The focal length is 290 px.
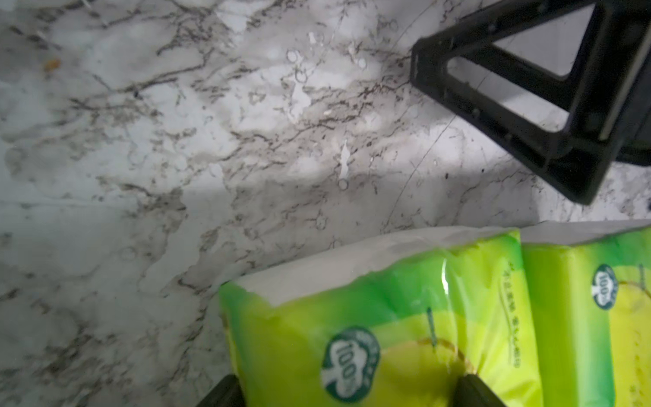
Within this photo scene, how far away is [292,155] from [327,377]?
7.6 cm

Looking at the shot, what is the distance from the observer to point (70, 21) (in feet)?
0.30

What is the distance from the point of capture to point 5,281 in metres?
0.08

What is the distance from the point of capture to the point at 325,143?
12.2 centimetres

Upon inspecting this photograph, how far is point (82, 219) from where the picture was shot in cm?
9.1

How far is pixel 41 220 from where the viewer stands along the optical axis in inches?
3.45

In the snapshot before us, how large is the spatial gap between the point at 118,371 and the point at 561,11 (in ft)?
0.55

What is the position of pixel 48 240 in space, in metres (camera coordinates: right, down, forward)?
(-0.079, 0.010, 0.088)

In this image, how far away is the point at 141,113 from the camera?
0.10m

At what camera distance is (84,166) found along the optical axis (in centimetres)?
9.2

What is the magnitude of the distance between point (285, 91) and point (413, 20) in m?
0.07

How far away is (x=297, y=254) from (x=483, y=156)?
0.12m

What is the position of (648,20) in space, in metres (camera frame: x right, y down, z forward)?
(0.080, -0.042, 0.069)

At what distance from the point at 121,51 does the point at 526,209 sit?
206mm

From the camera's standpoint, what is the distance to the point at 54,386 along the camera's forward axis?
0.282 feet

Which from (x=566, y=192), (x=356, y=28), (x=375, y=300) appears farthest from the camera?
(x=356, y=28)

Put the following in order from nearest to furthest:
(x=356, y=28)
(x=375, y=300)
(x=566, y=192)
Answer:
(x=375, y=300) < (x=566, y=192) < (x=356, y=28)

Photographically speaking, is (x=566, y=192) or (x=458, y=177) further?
(x=458, y=177)

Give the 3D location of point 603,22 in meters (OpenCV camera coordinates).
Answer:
(0.074, -0.045, 0.075)

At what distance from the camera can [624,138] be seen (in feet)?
0.26

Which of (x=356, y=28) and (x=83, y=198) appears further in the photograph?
(x=356, y=28)

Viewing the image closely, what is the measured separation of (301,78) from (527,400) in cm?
13.8

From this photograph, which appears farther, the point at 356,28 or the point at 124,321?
the point at 356,28
